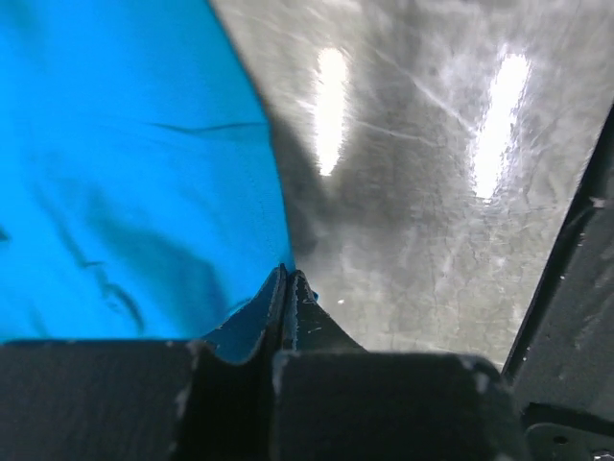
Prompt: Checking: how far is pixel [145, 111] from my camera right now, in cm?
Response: 15.9cm from the camera.

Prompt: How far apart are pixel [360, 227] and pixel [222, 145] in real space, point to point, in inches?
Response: Approximately 2.7in.

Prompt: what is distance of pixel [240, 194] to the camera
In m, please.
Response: I'd say 0.167m.

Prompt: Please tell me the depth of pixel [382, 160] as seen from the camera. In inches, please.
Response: Roughly 5.7in.

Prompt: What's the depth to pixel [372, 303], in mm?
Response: I'd say 182mm.

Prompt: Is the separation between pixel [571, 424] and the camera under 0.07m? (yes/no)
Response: no

